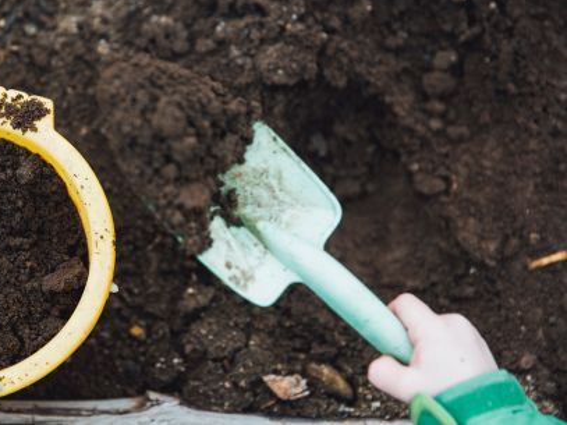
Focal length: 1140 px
Tell me how far into the scene the green handle grip sits, measured from the camera.
=> about 62.0cm
Is the small rock at (287, 386) less than 200cm from the camera? Yes or no?
=> yes
If I'm looking through this camera, how far away is the pebble at (330, 381)?
=> about 68.1cm
What is the distance between the small rock at (287, 386) and the green handle grip at (340, 291), measured point to point?
=> about 8.8cm
